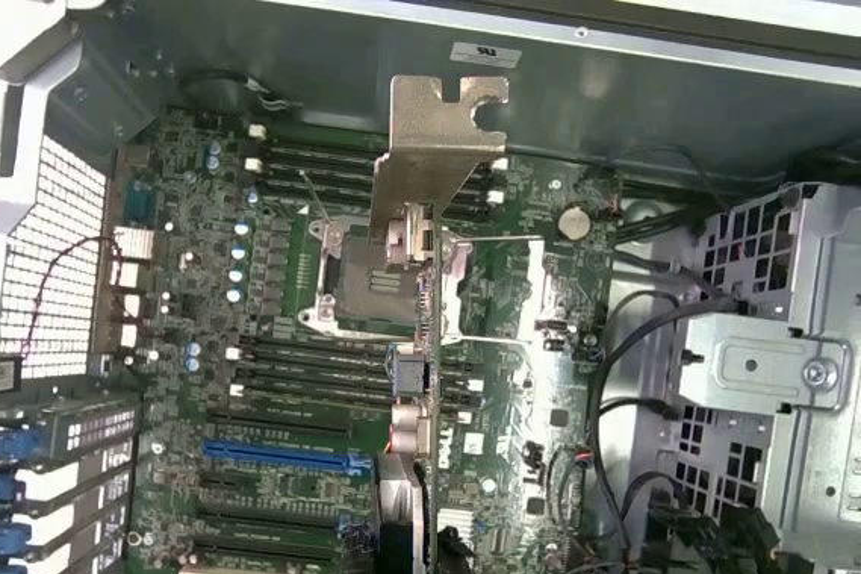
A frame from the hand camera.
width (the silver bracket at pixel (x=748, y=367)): 4.9 cm
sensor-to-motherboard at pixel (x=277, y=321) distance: 37.2 cm
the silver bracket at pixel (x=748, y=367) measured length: 8.2 cm
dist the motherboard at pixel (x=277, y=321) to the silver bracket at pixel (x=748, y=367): 26.2 cm
